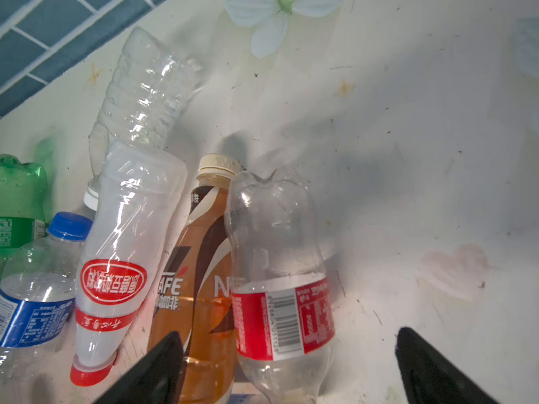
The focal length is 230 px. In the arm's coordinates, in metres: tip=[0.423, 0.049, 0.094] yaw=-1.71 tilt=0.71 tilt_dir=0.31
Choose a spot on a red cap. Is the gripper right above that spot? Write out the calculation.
Red cap: pixel (87, 376)
Spot straight below the gripper: (303, 320)
Gap right in the image ≈ -0.207 m
Gap up in the image ≈ -0.068 m
Image right, in the arm's axes = (cos(yaw), sin(yaw)) = (cos(-1.71), sin(-1.71)) = (-0.139, -0.990)
Image up, in the arm's axes = (-sin(yaw), cos(yaw)) = (0.990, -0.139)
Move = gap right × image right + gap up × image up = -0.207 × (-0.139, -0.990) + (-0.068) × (0.990, -0.139) = (-0.039, 0.214) m
New position = tip + move = (0.423, 0.049) + (-0.039, 0.214) = (0.384, 0.263) m
Length of the move = √((-0.039)² + 0.214²) = 0.218 m
Lined up (within 0.02 m)? 0.218 ≥ 0.02, so no
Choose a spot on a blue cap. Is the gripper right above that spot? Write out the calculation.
Blue cap: pixel (69, 226)
Spot straight below the gripper: (303, 320)
Gap right in the image ≈ -0.240 m
Gap up in the image ≈ 0.056 m
Image right, in the arm's axes = (cos(yaw), sin(yaw)) = (cos(-1.71), sin(-1.71)) = (-0.139, -0.990)
Image up, in the arm's axes = (-sin(yaw), cos(yaw)) = (0.990, -0.139)
Move = gap right × image right + gap up × image up = -0.240 × (-0.139, -0.990) + 0.056 × (0.990, -0.139) = (0.089, 0.230) m
New position = tip + move = (0.423, 0.049) + (0.089, 0.230) = (0.512, 0.279) m
Length of the move = √(0.089² + 0.230²) = 0.247 m
Lined up (within 0.02 m)? 0.247 ≥ 0.02, so no
